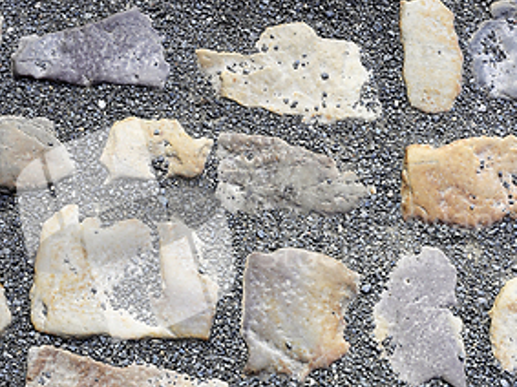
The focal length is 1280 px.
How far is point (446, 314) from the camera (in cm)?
109.0
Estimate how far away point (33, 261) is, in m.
1.073
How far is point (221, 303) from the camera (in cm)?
107.7
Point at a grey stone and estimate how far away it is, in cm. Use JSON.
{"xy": [97, 53], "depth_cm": 110.0}
